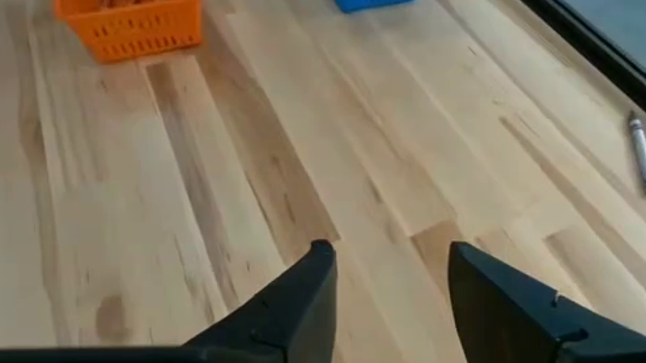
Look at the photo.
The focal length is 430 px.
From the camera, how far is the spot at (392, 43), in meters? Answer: Its depth is about 0.422 m.
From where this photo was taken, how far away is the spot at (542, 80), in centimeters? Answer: The spot at (542, 80) sits about 39.5 cm away.
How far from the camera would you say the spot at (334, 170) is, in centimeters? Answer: It's 33.4 cm away.
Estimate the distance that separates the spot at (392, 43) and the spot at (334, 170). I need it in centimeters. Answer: About 16.9 cm apart.
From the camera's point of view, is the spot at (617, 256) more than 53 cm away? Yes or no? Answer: no
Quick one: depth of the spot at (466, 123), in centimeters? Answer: Around 36.3 cm.
